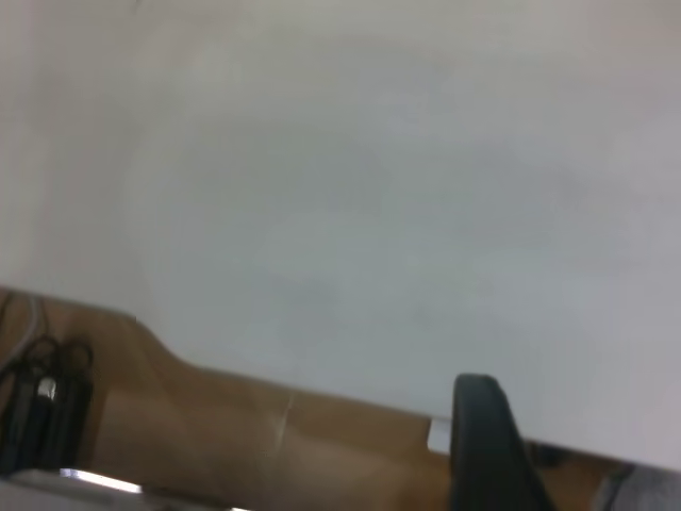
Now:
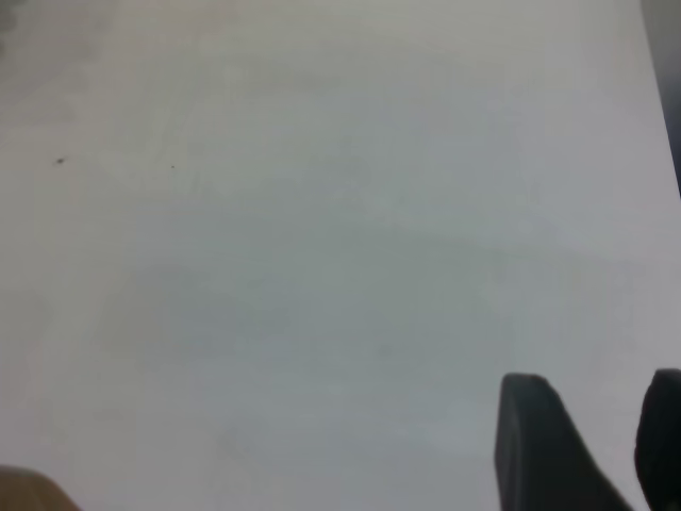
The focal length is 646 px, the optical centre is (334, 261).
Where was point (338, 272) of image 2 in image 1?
[426, 131]
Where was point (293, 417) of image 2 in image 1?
[371, 281]
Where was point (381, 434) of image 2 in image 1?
[460, 304]
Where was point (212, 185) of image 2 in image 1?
[293, 25]
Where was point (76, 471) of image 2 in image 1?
[163, 317]
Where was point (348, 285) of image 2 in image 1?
[436, 147]
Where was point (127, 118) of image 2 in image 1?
out of view
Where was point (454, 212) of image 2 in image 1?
[562, 66]
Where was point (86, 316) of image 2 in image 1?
[167, 166]
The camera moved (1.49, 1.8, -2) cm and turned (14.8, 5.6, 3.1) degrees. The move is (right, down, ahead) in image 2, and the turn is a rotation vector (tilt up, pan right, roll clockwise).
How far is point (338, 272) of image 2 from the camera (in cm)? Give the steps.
In image 1: (426, 131)
Lens distortion: small
With the camera's turn undone = (426, 131) rotated by (-14.8, -5.6, -3.1) degrees = (358, 297)
Shift in y = 297 - 272 = 25 px
Pixels from centre = 297 - 261 = 36 px
Depth = (focal length * move down - pixels from centre * move ahead) / shift = (646 * 1.8 - 36 * (-2)) / 25 = (1162.8 - (-72)) / 25 = 1234.8 / 25 = 49.4 cm
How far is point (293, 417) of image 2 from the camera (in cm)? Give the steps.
In image 1: (371, 281)
Lens distortion: small
With the camera's turn undone = (371, 281) rotated by (-14.8, -5.6, -3.1) degrees = (313, 453)
Shift in y = 453 - 417 = 36 px
Pixels from centre = 453 - 261 = 192 px
Depth = (focal length * move down - pixels from centre * move ahead) / shift = (646 * 1.8 - 192 * (-2)) / 36 = (1162.8 - (-384)) / 36 = 1546.8 / 36 = 43.0 cm
